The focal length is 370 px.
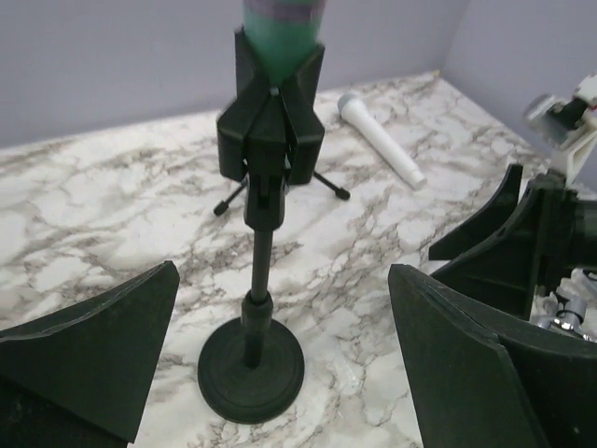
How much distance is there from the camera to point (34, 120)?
1.762 ft

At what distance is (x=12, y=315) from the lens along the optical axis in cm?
38.3

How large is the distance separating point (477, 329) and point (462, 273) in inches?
8.69

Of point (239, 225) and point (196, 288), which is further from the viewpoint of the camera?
point (239, 225)

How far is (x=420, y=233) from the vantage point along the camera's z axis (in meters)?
0.536

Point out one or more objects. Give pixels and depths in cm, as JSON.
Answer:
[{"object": "microphone", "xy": [282, 22], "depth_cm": 14.4}, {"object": "clip", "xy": [271, 122], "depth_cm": 13.8}]

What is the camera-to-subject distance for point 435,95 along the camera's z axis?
809mm

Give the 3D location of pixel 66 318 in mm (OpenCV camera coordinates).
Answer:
(-58, 22, 89)

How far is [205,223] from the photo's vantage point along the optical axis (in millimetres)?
496

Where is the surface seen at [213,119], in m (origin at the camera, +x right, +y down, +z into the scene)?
(-0.156, -0.194, 0.648)

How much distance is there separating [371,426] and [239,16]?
0.598 metres

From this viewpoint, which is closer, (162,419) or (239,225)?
(162,419)

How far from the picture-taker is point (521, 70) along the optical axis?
740mm

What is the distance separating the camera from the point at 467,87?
0.858m

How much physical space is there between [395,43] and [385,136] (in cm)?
28.6

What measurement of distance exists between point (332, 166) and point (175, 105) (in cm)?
29.2

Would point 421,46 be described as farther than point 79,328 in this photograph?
Yes

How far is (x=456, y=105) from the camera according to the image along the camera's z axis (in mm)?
796
